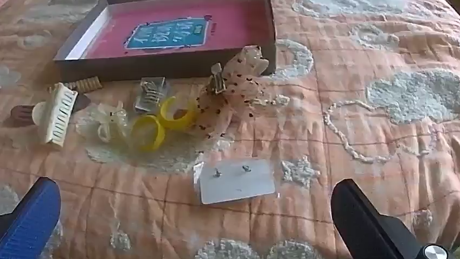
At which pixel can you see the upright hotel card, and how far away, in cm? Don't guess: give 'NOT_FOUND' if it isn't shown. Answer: NOT_FOUND
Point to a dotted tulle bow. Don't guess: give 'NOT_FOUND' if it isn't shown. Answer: (237, 87)
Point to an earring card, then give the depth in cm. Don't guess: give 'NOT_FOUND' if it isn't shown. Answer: (237, 182), 28.4 cm
